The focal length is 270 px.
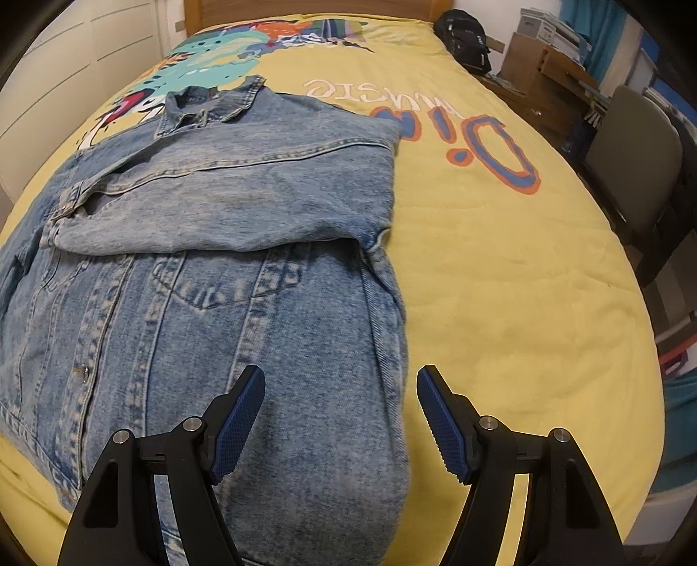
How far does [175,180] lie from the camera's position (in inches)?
8.15

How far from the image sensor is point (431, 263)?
0.188 meters

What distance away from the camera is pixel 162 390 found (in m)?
0.128

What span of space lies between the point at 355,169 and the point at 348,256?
0.273ft

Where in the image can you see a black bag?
[466, 39]

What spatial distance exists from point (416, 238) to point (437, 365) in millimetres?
96

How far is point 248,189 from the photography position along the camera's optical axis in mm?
203

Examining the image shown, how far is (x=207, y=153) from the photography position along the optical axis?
0.229m

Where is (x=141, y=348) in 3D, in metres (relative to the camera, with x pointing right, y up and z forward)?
(-0.132, -0.033, 0.137)

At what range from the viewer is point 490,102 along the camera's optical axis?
44.1cm

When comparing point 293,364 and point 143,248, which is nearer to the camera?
point 293,364

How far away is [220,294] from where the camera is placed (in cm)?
15.9

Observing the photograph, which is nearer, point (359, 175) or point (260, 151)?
point (359, 175)

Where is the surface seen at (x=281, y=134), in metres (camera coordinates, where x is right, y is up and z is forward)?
(-0.066, 0.173, 0.241)

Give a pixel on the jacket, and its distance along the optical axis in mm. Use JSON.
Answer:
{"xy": [209, 283], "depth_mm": 163}

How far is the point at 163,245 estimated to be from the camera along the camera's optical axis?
0.174 metres

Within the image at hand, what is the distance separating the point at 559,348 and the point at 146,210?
0.379 m

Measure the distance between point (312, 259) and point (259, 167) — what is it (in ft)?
0.385

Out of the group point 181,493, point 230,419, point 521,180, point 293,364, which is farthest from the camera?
point 521,180

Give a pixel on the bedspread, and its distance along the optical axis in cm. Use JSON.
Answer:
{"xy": [500, 283], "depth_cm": 18.4}
